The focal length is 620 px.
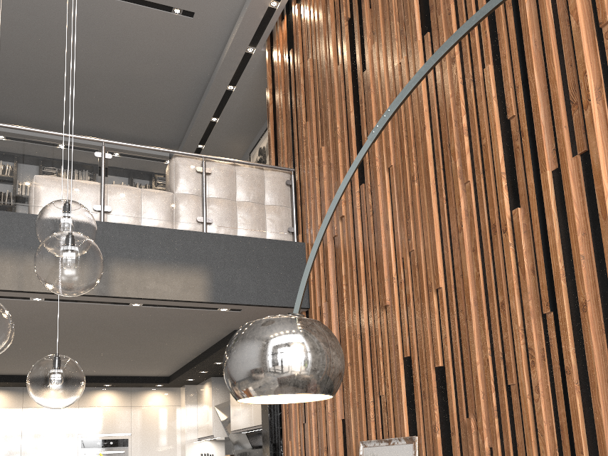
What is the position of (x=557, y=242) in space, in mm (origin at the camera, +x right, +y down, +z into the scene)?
(1165, 67, 2886)

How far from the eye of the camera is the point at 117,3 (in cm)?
681

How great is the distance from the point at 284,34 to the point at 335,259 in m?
2.75

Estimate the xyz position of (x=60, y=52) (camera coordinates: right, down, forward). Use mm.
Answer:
(-2728, -1922, 7460)

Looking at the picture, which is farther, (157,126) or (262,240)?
(157,126)

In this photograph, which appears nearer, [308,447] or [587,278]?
[587,278]

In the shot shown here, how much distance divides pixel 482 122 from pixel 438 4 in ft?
3.14

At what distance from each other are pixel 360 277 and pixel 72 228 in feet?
8.10

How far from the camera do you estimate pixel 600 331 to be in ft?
8.50

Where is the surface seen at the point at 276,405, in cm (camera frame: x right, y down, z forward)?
(-27, 169, 578)

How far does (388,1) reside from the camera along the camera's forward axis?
4.74m

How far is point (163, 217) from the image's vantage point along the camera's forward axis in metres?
5.26

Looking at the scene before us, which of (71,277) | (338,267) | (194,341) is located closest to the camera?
(71,277)

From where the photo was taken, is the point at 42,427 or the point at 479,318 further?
the point at 42,427

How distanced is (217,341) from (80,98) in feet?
12.4

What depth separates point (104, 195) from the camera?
5117 millimetres

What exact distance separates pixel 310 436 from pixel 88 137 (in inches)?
120

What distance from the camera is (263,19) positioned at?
681cm

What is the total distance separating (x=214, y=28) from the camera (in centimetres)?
720

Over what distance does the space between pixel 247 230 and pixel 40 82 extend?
13.1ft

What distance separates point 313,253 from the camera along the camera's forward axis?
1621mm

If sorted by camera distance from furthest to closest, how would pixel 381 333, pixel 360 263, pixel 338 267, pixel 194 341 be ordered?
1. pixel 194 341
2. pixel 338 267
3. pixel 360 263
4. pixel 381 333

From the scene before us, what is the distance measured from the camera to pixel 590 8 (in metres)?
2.96
